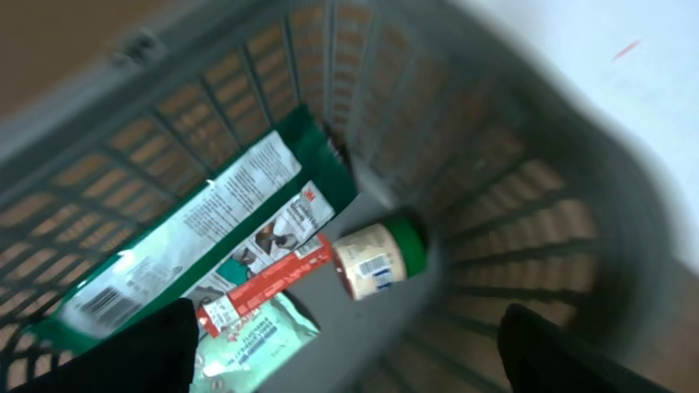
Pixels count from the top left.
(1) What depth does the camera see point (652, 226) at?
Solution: ~7.4 inches
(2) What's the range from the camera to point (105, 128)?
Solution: ~8.1 inches
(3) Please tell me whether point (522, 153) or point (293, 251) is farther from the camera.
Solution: Point (293, 251)
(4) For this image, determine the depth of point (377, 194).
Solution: ~17.4 inches
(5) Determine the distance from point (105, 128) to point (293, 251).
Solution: ~9.5 inches
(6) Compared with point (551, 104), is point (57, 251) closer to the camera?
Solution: No
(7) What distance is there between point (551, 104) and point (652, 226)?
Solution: ~3.4 inches
